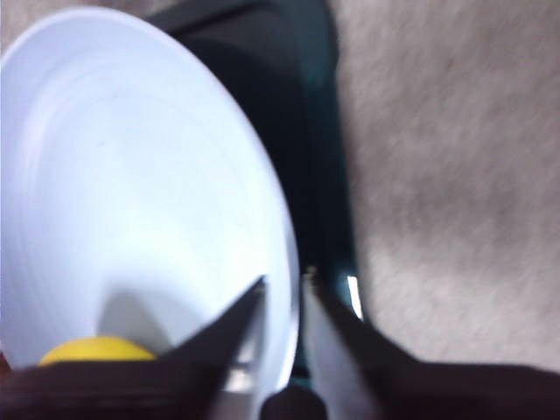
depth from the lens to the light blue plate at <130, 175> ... 7.4 in
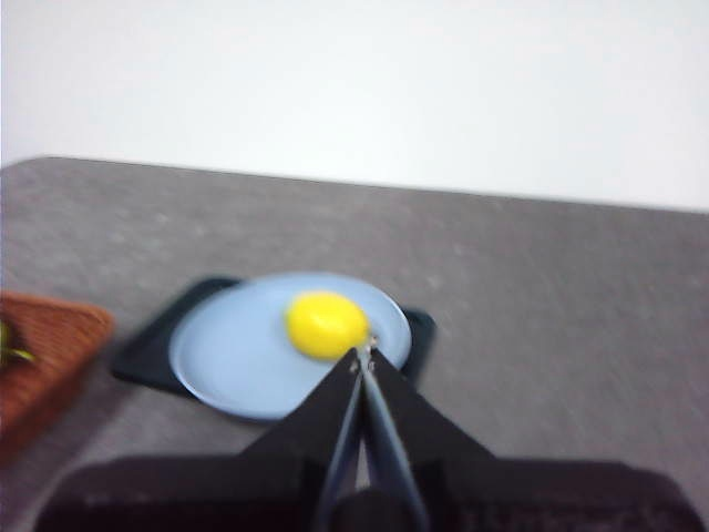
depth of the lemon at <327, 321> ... 16.1 in
